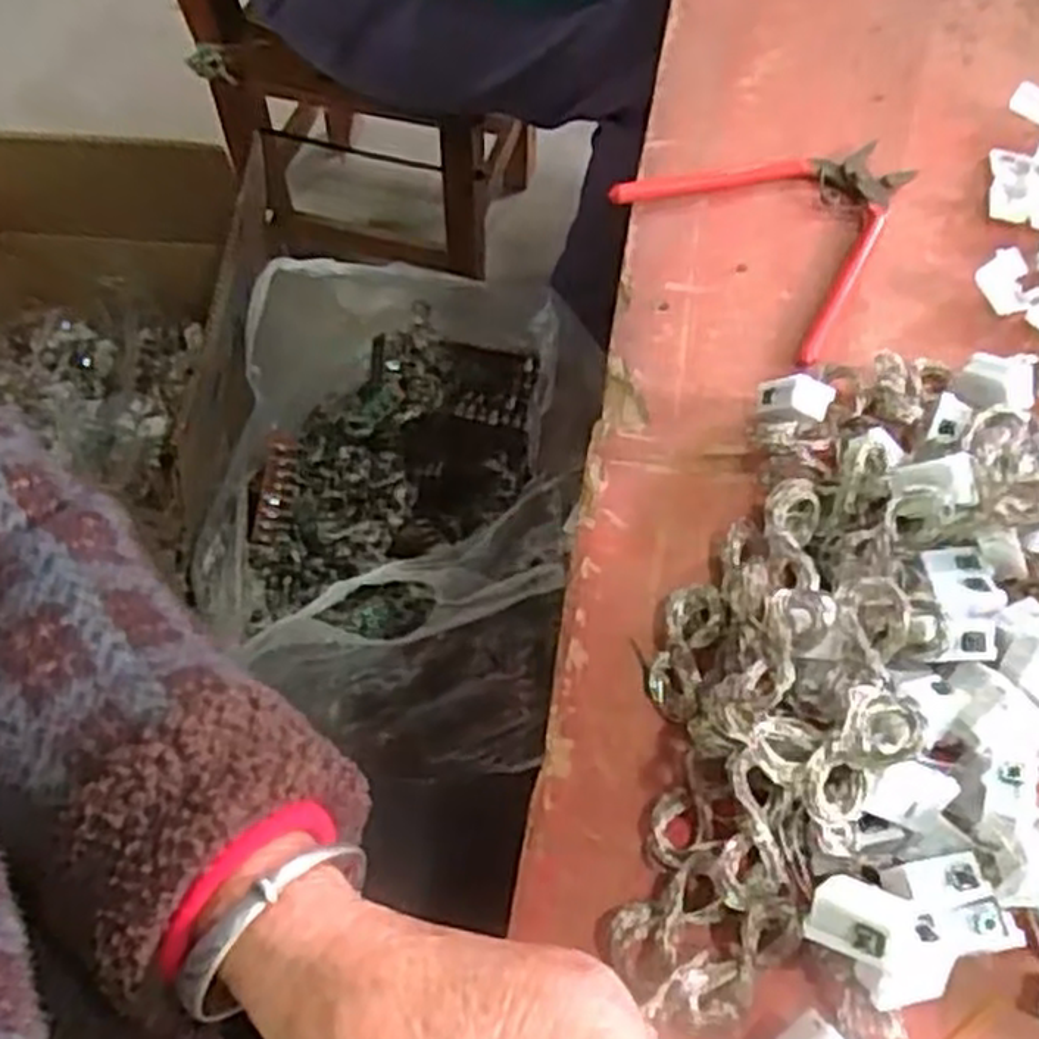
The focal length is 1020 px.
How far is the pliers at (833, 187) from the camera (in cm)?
48.4
